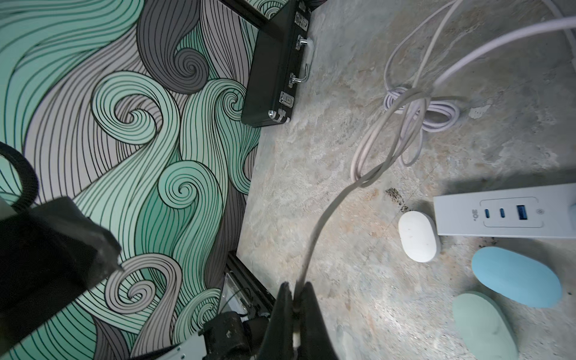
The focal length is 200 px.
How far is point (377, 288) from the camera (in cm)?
30.3
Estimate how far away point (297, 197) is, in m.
0.47
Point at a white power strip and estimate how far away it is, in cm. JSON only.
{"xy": [529, 211], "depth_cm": 18.4}
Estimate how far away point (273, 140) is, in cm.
59.8
